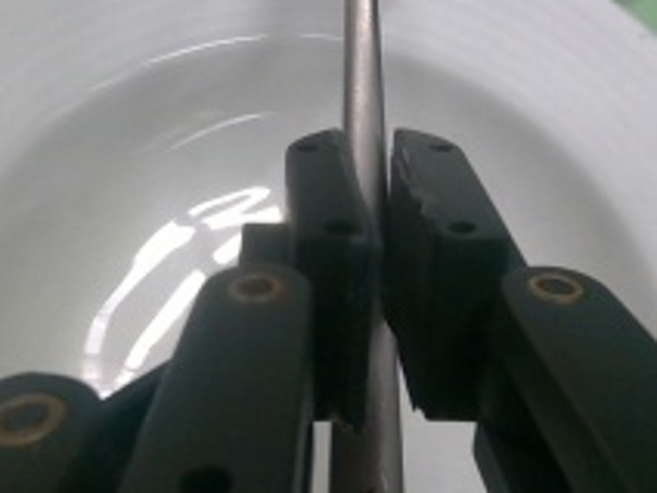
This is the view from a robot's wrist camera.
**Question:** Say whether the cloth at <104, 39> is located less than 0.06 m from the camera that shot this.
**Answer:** I can't find the cloth in this picture.

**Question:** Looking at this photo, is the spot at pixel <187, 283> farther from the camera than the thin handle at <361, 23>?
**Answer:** Yep

